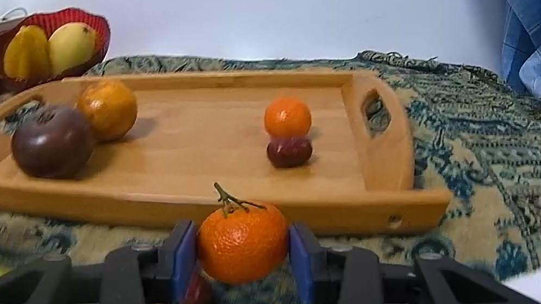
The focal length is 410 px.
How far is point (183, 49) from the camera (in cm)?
80.1
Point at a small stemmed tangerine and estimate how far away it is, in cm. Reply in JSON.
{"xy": [243, 244], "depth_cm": 12.9}
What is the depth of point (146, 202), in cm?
22.3
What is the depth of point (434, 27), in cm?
71.4
